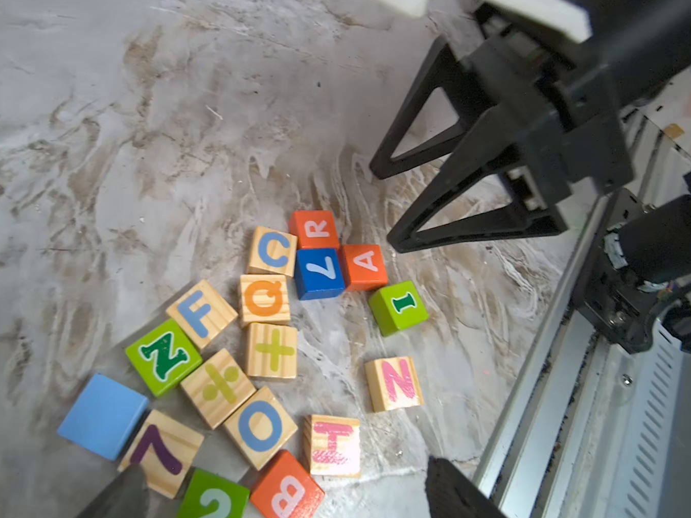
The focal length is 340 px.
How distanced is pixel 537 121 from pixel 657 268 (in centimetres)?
31.4

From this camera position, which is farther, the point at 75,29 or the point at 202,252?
the point at 75,29

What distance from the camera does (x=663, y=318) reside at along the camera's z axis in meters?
0.41

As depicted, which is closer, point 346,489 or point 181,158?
point 346,489

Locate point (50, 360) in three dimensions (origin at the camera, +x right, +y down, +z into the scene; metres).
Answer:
(-0.154, 0.050, 0.156)

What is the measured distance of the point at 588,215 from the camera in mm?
431

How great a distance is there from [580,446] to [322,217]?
252 mm

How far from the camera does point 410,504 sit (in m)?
0.21

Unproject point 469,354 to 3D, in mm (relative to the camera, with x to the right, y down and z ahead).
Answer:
(91, 69, 277)

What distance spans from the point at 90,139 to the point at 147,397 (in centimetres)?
16.9

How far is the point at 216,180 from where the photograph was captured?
246 millimetres

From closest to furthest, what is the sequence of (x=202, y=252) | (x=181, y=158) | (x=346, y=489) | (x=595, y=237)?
(x=346, y=489), (x=202, y=252), (x=181, y=158), (x=595, y=237)

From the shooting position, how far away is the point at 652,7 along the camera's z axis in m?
0.16

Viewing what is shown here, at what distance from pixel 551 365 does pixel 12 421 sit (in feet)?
1.21

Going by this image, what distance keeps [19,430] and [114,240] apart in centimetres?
10.6

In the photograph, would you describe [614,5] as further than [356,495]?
No

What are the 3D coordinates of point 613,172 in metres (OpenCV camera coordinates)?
(0.112, -0.034, 0.170)

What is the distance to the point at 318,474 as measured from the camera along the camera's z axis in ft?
0.59

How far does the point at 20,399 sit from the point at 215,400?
95 millimetres

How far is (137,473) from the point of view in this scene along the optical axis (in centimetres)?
7.9

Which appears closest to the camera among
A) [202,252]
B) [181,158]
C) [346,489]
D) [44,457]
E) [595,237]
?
[44,457]

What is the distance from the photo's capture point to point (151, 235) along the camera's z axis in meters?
0.21

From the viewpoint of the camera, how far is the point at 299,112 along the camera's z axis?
0.31 meters
